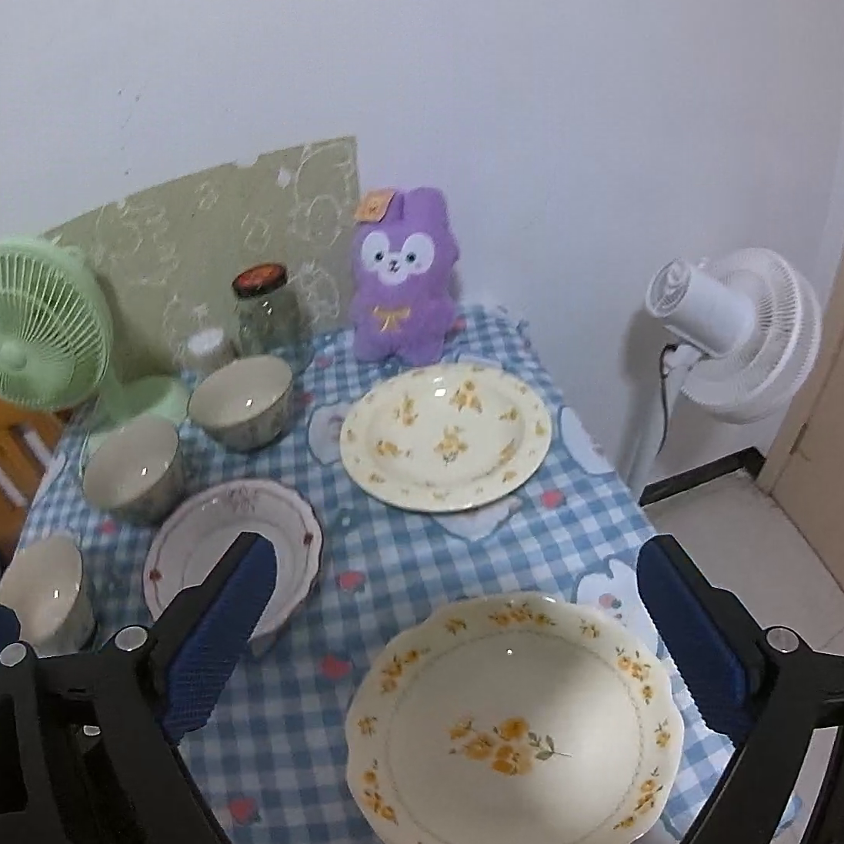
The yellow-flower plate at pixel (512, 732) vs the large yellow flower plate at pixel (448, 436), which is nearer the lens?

yellow-flower plate

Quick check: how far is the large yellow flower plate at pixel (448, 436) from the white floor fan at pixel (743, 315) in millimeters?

483

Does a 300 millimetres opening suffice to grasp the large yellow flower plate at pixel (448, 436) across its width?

Yes.

